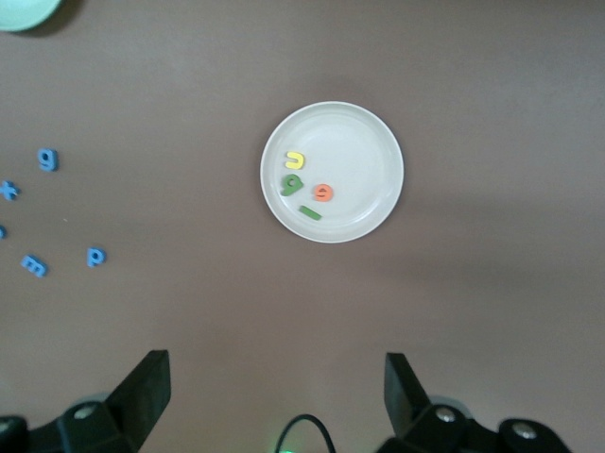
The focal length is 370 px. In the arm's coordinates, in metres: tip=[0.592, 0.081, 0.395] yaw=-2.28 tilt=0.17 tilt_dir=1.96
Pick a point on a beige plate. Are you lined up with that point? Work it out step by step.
Beige plate: at (364, 152)
Going straight down, the gripper lands at: (315, 198)
Gap right in the picture: about 0.070 m
Gap up in the picture: about 0.066 m
Picture right, in the arm's axes = (cos(yaw), sin(yaw)) = (cos(-2.28), sin(-2.28)) = (-0.651, -0.759)
Picture up, in the arm's axes = (-sin(yaw), cos(yaw)) = (0.759, -0.651)
Move = gap right * picture right + gap up * picture up = 0.070 * (-0.651, -0.759) + 0.066 * (0.759, -0.651) = (0.005, -0.096) m
Goal = tip + move = (0.592, 0.081) + (0.005, -0.096) = (0.597, -0.015) m
Length of the move = sqrt(0.005^2 + (-0.096)^2) = 0.096 m
Lined up (within 0.02 m)? 0.096 >= 0.02, so no
